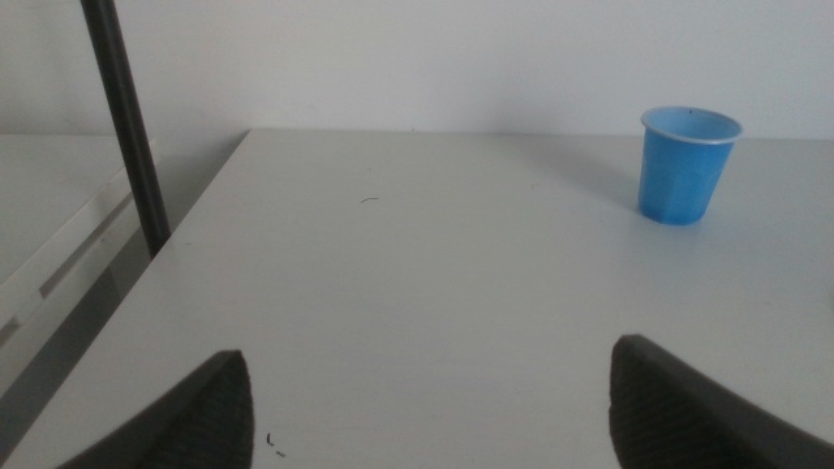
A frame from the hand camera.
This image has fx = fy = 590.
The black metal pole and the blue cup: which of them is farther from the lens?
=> blue cup
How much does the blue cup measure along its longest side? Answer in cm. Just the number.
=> 9.4
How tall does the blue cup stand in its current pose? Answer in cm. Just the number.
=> 7.8
